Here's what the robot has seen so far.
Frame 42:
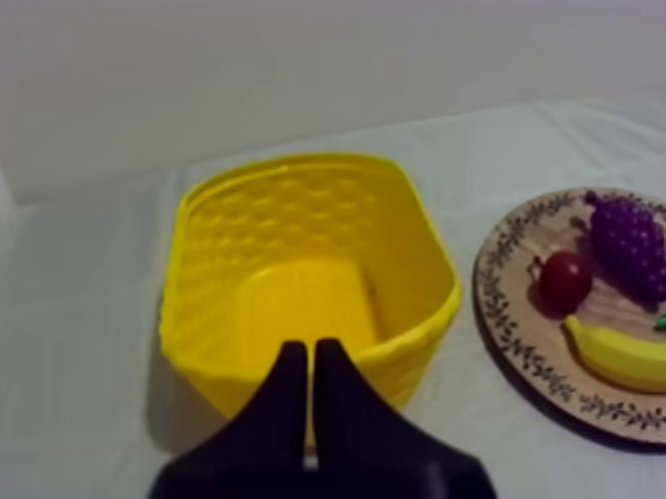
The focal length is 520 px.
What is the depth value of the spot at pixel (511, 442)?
Approximately 0.343 m.

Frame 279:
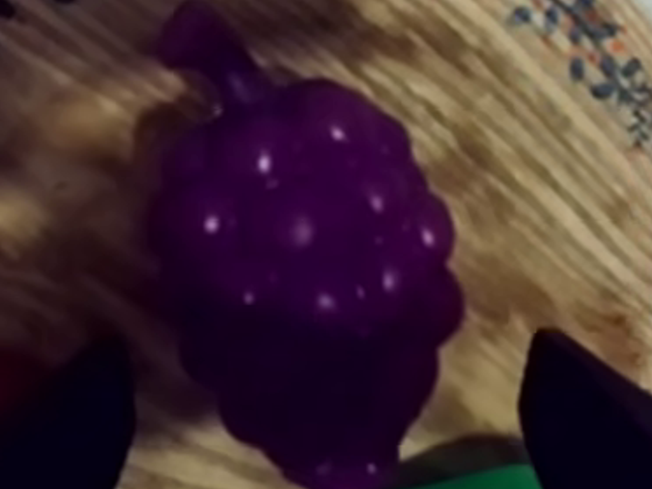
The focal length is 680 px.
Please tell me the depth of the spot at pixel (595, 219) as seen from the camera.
Approximately 0.201 m.

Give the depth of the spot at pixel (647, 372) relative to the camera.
Approximately 0.216 m.

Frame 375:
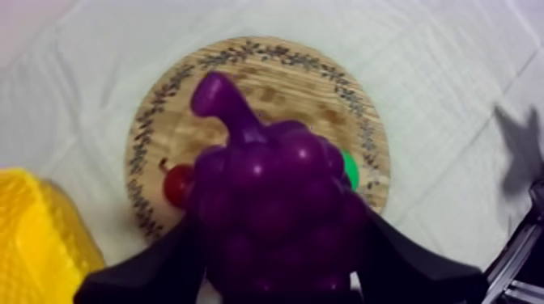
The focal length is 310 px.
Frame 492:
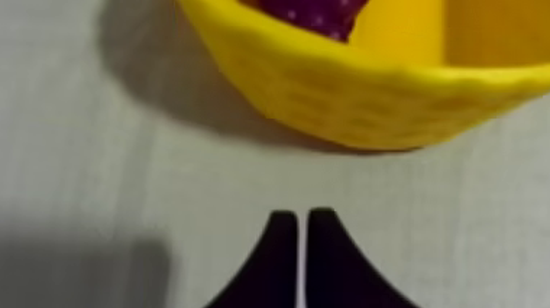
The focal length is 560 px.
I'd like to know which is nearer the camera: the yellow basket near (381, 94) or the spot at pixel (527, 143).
The yellow basket near (381, 94).

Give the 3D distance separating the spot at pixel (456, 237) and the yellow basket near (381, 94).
Approximately 0.119 m.

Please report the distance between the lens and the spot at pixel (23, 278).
Approximately 0.254 m.

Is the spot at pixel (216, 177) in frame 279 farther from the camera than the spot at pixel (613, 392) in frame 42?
No.

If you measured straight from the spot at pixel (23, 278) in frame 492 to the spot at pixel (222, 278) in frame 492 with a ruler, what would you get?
Approximately 0.100 m.

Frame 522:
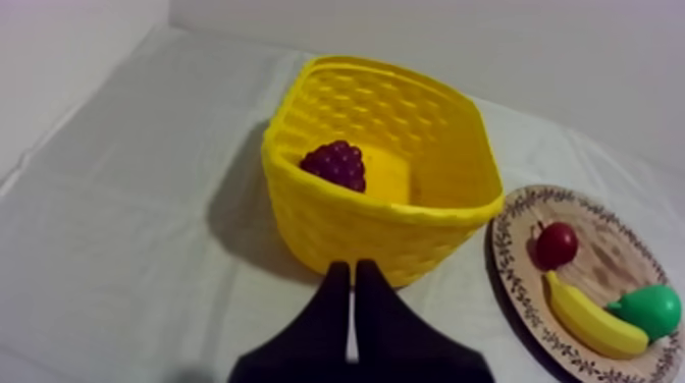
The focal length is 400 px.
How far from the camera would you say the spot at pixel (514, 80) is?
Approximately 0.660 m.

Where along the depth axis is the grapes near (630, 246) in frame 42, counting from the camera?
Approximately 0.421 m.

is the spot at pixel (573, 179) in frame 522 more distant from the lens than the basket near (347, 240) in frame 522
Yes.

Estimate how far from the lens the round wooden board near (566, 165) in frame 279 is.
Approximately 0.195 m.

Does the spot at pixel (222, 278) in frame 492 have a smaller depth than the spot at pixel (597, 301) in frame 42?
Yes.

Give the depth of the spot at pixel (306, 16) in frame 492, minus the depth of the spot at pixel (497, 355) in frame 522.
-0.041 m.

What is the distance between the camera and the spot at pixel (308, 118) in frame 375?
Approximately 0.383 m.

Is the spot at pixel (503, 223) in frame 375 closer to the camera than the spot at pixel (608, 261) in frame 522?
Yes.

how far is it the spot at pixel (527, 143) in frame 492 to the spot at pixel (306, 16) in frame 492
Approximately 0.147 m.

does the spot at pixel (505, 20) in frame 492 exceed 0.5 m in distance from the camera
No.

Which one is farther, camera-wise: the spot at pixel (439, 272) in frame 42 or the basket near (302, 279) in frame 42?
The basket near (302, 279) in frame 42.

